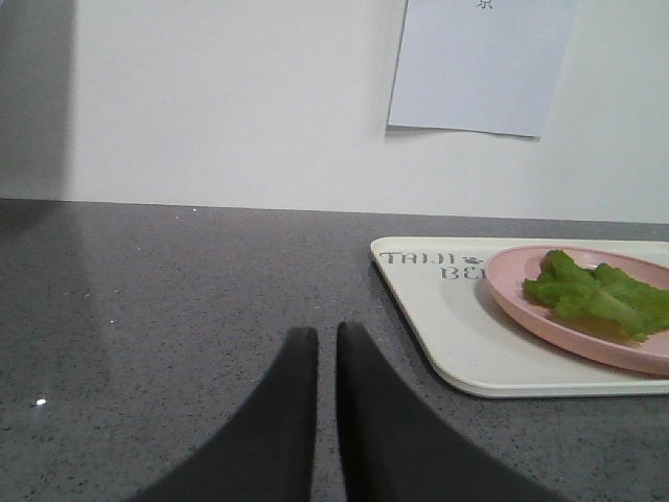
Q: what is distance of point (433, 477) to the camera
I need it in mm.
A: 63 mm
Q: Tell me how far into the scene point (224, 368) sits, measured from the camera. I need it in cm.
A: 33.4 cm
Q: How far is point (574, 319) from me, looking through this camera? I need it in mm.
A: 385 mm
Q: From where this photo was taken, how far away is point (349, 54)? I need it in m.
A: 0.629 m
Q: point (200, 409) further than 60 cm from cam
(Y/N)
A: N
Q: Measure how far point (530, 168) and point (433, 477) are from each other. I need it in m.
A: 0.696 m
